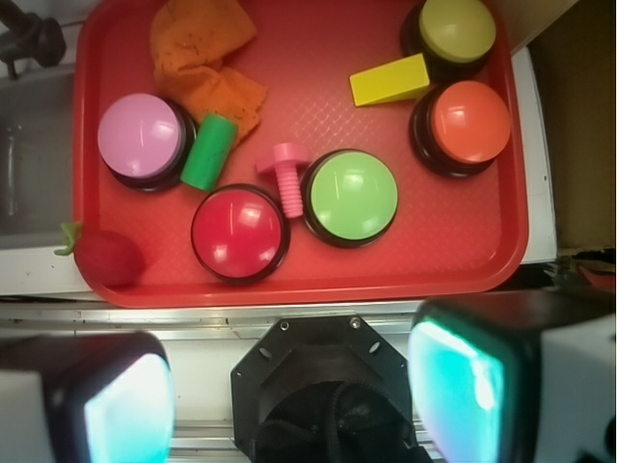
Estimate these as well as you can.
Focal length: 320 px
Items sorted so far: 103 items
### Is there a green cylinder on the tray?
Yes, a green cylinder is lying on the tray.

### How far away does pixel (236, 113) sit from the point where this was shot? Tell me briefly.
27.8cm.

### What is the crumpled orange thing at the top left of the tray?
It is an orange cloth.

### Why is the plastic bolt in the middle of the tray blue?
It isn't blue, it's pink.

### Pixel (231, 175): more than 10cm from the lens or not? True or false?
True.

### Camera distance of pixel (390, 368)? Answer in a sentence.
Its depth is about 26.2cm.

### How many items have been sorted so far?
103 items

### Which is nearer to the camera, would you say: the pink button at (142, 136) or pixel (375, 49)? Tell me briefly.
The pink button at (142, 136), by the look of it.

